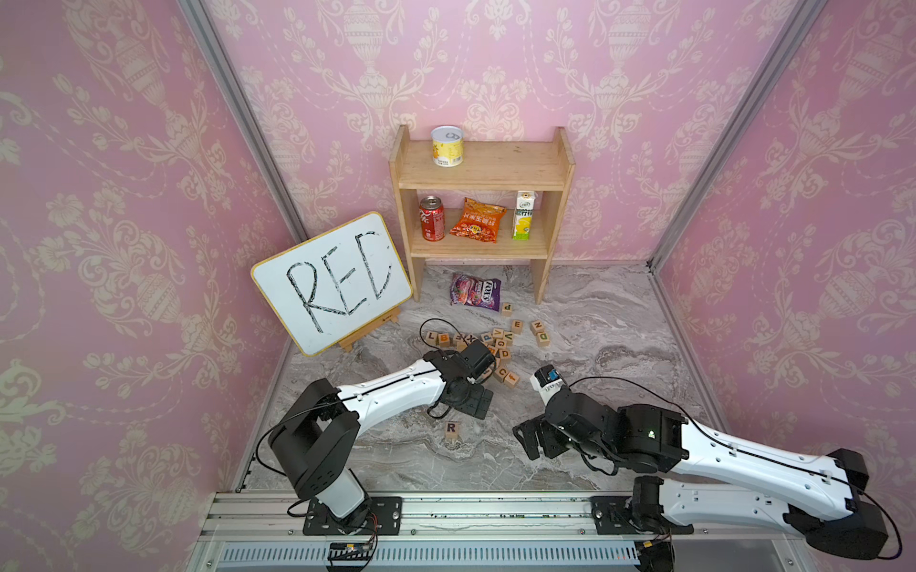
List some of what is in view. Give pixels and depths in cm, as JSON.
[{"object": "block with purple R", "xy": [452, 430], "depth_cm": 84.4}, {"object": "orange snack bag", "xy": [481, 220], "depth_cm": 98.7}, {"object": "whiteboard with yellow rim", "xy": [329, 286], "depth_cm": 91.6}, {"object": "green white drink carton", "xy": [523, 214], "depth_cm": 92.4}, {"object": "aluminium base rail", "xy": [558, 533], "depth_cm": 74.6}, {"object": "purple candy bag", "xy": [465, 289], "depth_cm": 111.1}]
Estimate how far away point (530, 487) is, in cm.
79.3
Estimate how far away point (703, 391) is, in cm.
96.8
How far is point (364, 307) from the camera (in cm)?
99.6
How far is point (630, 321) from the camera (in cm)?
107.6
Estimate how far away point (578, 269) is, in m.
1.22
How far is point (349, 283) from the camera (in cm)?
95.3
